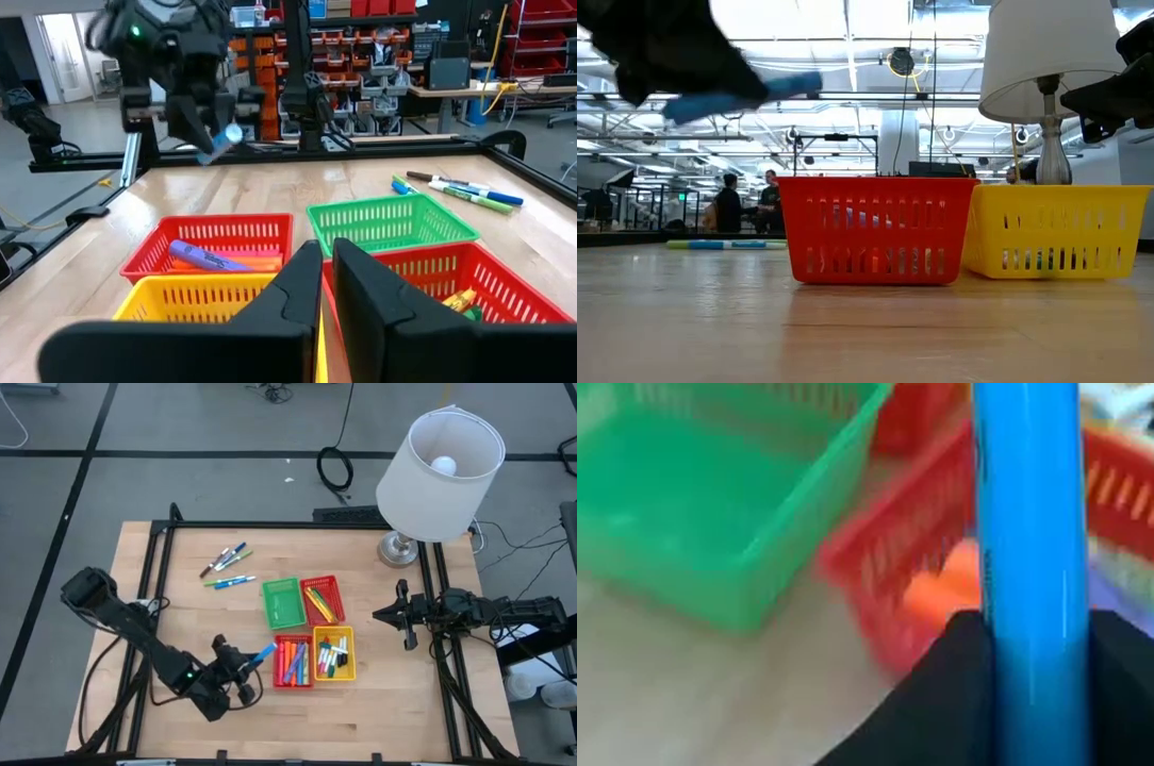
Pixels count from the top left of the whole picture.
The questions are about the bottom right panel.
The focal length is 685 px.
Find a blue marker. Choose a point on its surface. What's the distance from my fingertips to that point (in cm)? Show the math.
Where the fingertips would meet: pixel (1031, 637), depth ≈ 11.0 cm
Blue marker: pixel (1032, 533), depth ≈ 8.9 cm
Ahead = object depth - fingertip depth = 8.9 - 11.0 = -2.1 cm
Right of the fingertips ≈ -0.2 cm
Down from the fingertips ≈ -1.7 cm
Total distance = sqrt(ahead^2 + right^2 + down^2) = sqrt((-2.1)^2 + (-0.2)^2 + (-1.7)^2) = 2.7 cm
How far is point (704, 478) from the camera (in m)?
0.28
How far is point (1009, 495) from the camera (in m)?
0.09
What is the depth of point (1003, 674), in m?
0.09
